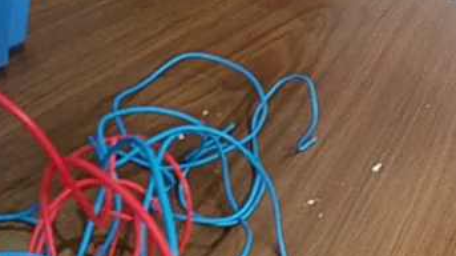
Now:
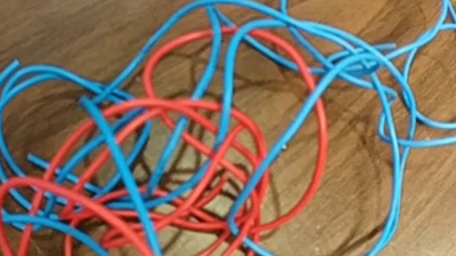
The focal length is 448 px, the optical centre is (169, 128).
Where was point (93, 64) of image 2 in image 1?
out of view
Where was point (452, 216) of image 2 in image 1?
out of view
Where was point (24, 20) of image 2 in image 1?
out of view
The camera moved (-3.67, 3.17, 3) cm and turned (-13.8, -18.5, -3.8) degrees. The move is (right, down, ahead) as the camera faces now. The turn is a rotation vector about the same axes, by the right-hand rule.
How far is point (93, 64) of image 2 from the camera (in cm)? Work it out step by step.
Match in image 1: out of view, so can't triangulate
Depth ≈ 14.9 cm
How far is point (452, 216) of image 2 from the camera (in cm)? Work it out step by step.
Match in image 1: out of view, so can't triangulate
Depth ≈ 13.4 cm
